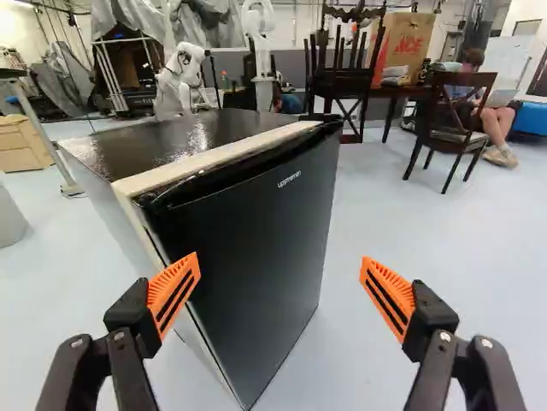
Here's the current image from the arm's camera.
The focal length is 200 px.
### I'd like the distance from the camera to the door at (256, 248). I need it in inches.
That's 14.8 in.

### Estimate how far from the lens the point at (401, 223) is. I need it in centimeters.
Estimated at 144.4 cm.

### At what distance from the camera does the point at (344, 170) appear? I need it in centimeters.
The camera is 219.6 cm from the point at (344, 170).

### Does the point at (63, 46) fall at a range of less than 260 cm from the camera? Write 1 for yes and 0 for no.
0

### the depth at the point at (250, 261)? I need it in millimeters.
It's 375 mm away.

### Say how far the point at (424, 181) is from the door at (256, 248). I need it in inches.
Around 84.7 in.

